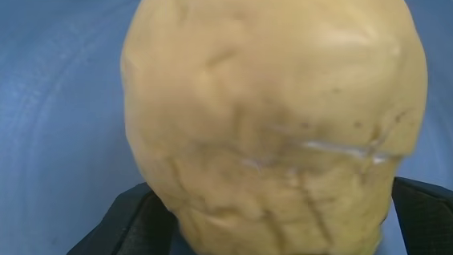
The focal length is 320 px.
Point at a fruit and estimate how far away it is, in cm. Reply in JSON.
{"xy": [273, 128], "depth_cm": 5.7}
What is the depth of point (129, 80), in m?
0.07
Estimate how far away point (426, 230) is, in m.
0.08
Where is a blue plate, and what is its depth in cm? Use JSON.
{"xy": [64, 128], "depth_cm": 10.5}
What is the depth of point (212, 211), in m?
0.06
